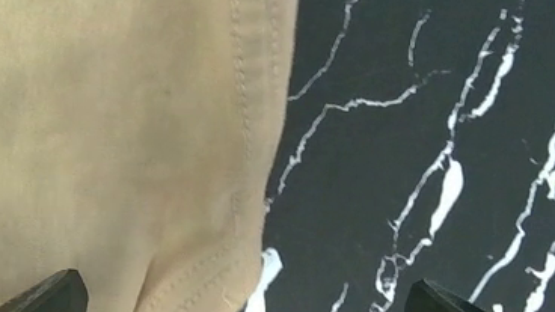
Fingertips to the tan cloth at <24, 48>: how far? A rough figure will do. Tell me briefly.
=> The Euclidean distance from the gripper fingertips to the tan cloth at <24, 48> is 8 centimeters.
